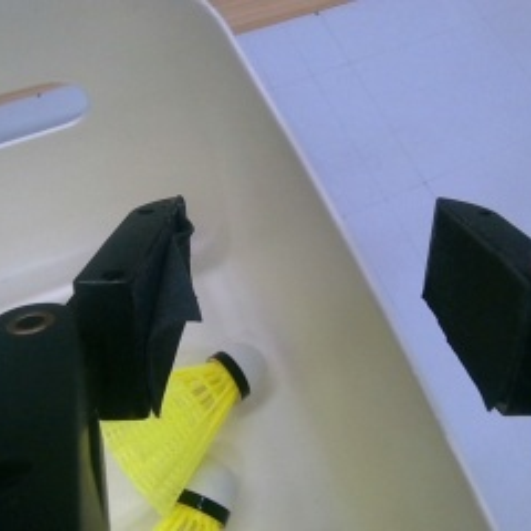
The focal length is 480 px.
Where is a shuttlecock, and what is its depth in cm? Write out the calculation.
Position in the image: (155, 445)
Endpoints: (129, 477), (215, 354)
Apparent size = sqrt((215 - 129)^2 + (477 - 354)^2) = 150 px
Real size: about 6.4 cm
Depth = focal length * real size / apparent size = 480 * 6.4 / 150 = 20.5 cm
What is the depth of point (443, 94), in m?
0.336
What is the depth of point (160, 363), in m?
0.090
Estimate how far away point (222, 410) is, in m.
0.223
